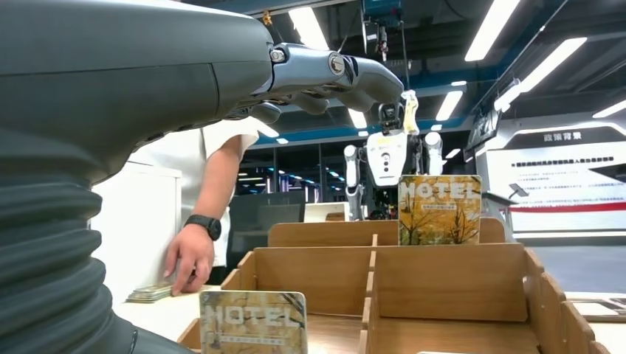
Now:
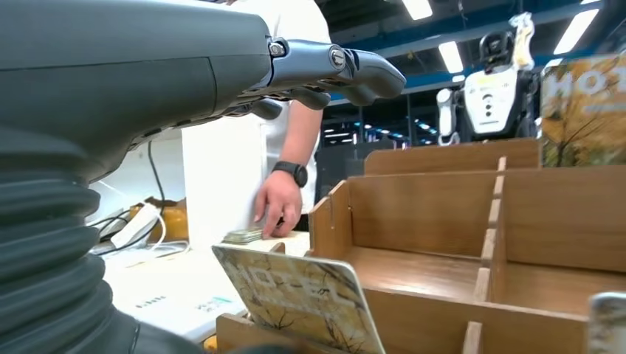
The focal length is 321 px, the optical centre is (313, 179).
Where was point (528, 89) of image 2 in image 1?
[416, 150]
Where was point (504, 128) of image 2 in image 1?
[399, 182]
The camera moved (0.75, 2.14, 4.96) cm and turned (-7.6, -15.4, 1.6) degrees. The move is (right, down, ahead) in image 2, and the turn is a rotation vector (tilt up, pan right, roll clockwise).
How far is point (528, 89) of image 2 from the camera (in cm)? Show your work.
Match in image 1: (416, 150)
Lens distortion: small
Without the rotation = (416, 150) rotated by (7.6, 15.4, -1.6) degrees = (525, 94)
Disparity in y = 94 - 89 = 5 px, too small to triangulate
Depth ≈ 159.6 cm
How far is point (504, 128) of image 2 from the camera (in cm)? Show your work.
Match in image 1: (399, 182)
Lens distortion: small
Without the rotation = (399, 182) rotated by (7.6, 15.4, -1.6) degrees = (502, 133)
Disparity in y = 133 - 128 = 5 px, too small to triangulate
Depth ≈ 163.8 cm
